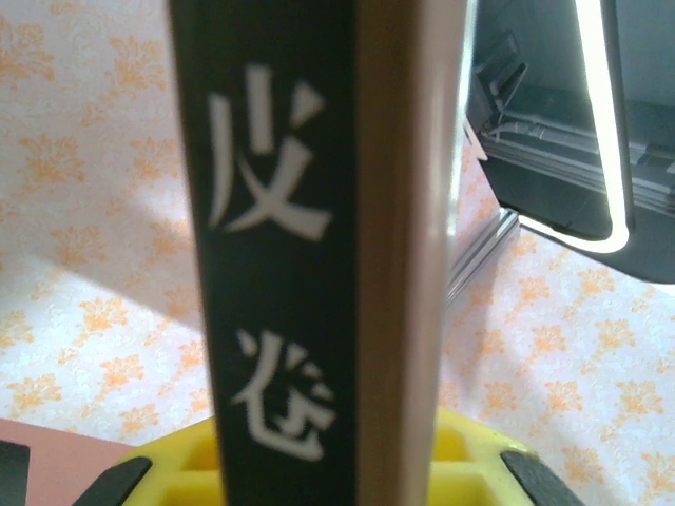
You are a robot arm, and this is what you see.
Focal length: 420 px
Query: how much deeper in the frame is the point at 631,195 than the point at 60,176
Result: 73.7 in.
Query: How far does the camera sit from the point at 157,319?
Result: 20.9 in.
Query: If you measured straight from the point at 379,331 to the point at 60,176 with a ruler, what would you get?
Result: 17.9 in.
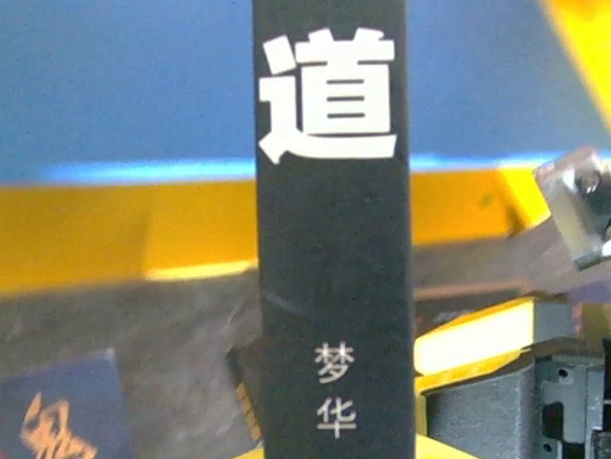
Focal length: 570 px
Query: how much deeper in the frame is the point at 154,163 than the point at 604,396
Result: 4.3 in.
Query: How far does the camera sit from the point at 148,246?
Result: 15.8 in.
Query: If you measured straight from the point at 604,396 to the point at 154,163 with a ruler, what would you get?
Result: 8.6 in.
